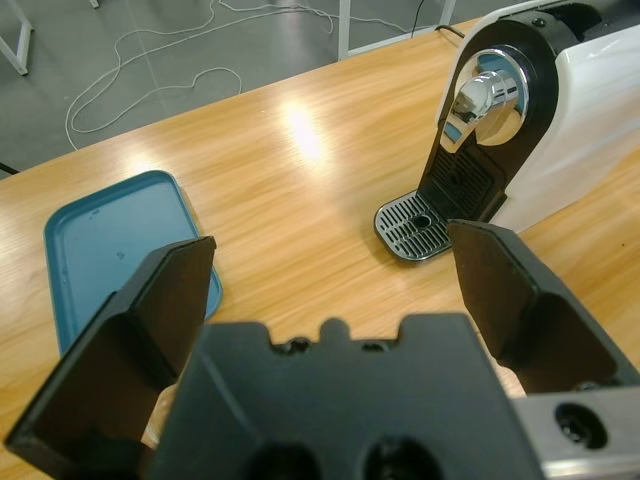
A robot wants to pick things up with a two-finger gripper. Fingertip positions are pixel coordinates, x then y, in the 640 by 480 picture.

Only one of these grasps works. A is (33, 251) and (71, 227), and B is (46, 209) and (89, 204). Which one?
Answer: A

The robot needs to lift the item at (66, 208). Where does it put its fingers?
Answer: [[31, 261], [78, 253]]

